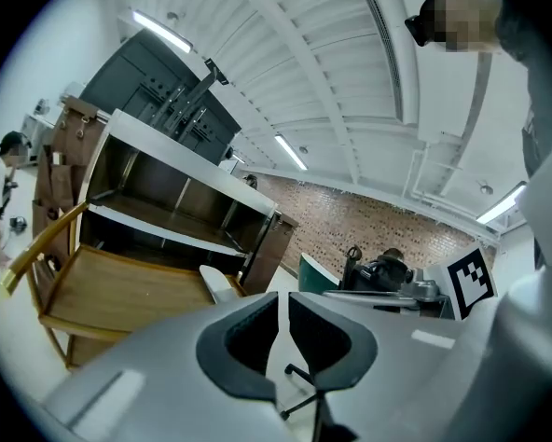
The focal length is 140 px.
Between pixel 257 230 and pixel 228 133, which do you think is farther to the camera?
pixel 228 133

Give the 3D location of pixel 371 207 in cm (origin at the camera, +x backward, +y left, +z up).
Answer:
(-293.1, -226.8, 34.0)

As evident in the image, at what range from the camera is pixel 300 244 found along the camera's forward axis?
3.696 meters

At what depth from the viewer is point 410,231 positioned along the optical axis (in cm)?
224.3

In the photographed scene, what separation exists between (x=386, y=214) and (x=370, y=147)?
5.012 feet

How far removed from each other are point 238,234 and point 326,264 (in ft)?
9.204

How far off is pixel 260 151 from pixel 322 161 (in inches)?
97.24

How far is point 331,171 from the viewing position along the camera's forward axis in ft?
12.587

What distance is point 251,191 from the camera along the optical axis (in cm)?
60.6

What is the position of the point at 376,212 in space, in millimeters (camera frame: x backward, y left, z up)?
(-2824, -2321, 224)

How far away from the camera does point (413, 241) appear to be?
2.153m

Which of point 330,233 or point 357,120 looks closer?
point 357,120

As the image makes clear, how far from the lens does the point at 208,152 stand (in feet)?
3.701

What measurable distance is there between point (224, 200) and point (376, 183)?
3.593 metres

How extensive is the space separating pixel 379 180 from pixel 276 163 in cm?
375.9

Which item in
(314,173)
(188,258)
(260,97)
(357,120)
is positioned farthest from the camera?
(314,173)

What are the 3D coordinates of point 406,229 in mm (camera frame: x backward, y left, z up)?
(-2313, -2764, -166)

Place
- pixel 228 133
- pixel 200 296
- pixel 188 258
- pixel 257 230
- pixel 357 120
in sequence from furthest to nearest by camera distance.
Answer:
pixel 357 120 > pixel 228 133 > pixel 188 258 > pixel 257 230 > pixel 200 296

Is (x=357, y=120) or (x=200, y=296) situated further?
(x=357, y=120)

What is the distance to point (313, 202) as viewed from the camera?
395.5 centimetres

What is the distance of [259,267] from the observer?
0.835 metres

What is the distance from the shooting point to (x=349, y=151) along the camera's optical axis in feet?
7.939

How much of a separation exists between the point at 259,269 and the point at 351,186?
11.484 ft
